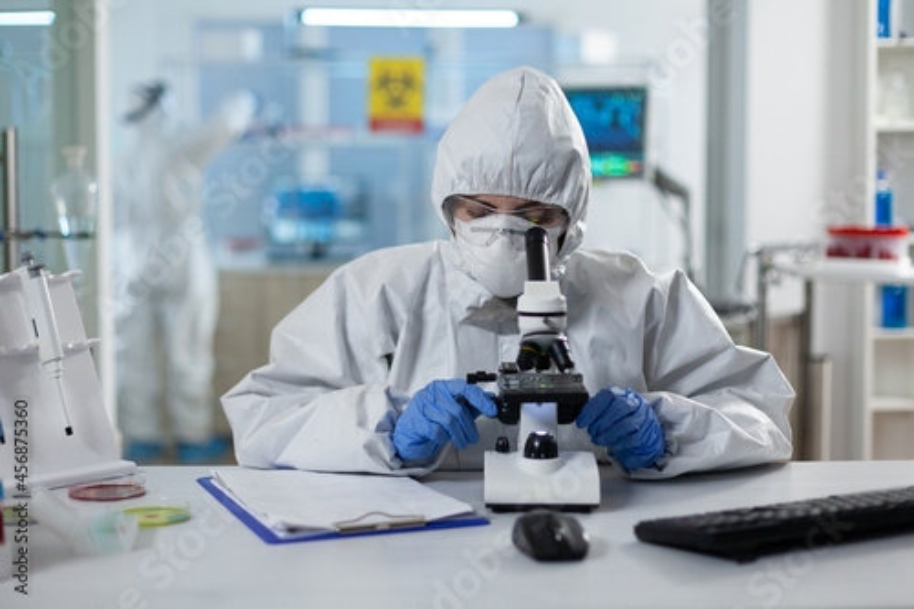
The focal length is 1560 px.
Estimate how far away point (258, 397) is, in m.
1.854
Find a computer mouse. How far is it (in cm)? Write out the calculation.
Pixel: (551, 536)
Edge pixels: (514, 529), (589, 544)
Size in the image = √((589 − 514)² + (544 − 529)²) = 76 px
Real size ≈ 7.1 cm
Depth = focal length × real size / size in the image = 1560 × 7.1 / 76 = 145.7 cm
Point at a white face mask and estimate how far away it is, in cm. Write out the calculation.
Pixel: (498, 251)
Edge pixels: (454, 231), (554, 256)
Size in the image = √((554 − 454)² + (256 − 231)²) = 103 px
Real size ≈ 12.0 cm
Depth = focal length × real size / size in the image = 1560 × 12.0 / 103 = 181.7 cm
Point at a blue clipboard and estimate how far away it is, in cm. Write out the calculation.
Pixel: (326, 534)
Edge pixels: (198, 480), (487, 523)
Size in the image = √((487 − 198)² + (523 − 480)²) = 292 px
Real size ≈ 28.3 cm
Depth = focal length × real size / size in the image = 1560 × 28.3 / 292 = 151.2 cm
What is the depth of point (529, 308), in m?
1.618
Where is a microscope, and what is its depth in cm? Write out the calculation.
Pixel: (538, 403)
Edge pixels: (538, 227), (538, 505)
Size in the image = 505 − 227 = 278 px
Real size ≈ 28.8 cm
Depth = focal length × real size / size in the image = 1560 × 28.8 / 278 = 161.6 cm
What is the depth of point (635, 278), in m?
1.946
